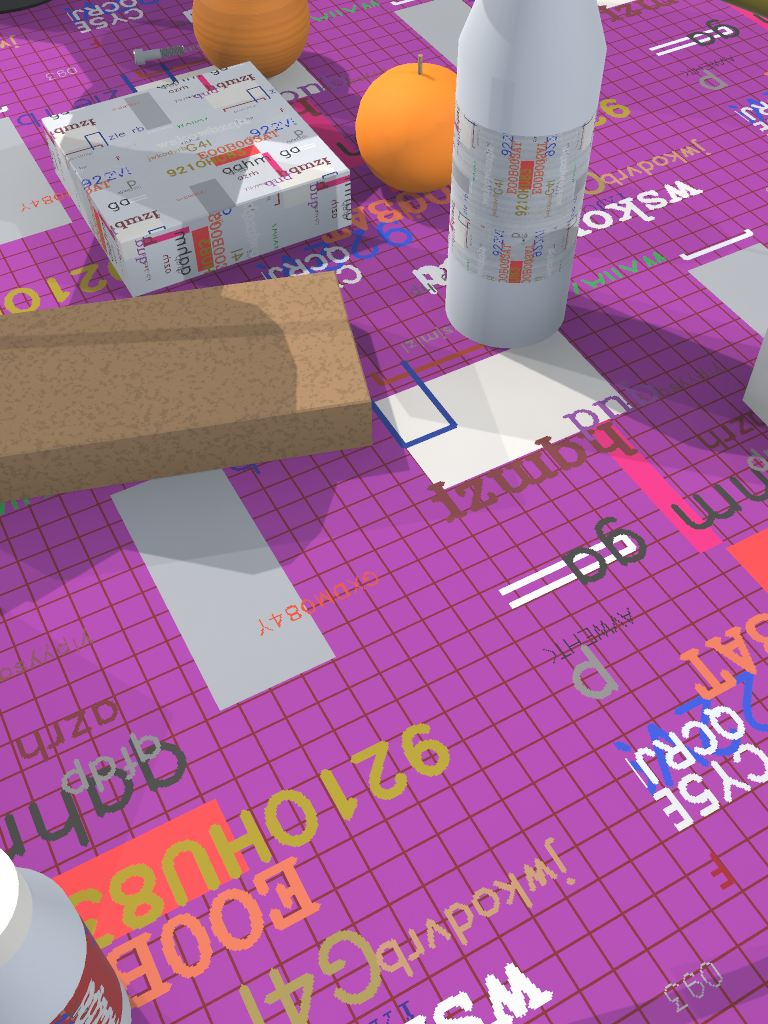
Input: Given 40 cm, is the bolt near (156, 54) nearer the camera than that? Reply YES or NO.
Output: NO
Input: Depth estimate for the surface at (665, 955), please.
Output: 35.6 cm
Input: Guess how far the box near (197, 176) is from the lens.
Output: 56.9 cm
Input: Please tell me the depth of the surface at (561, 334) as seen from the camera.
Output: 54.4 cm
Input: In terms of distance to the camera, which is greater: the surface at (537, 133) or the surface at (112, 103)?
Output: the surface at (112, 103)
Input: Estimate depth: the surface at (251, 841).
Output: 38.1 cm
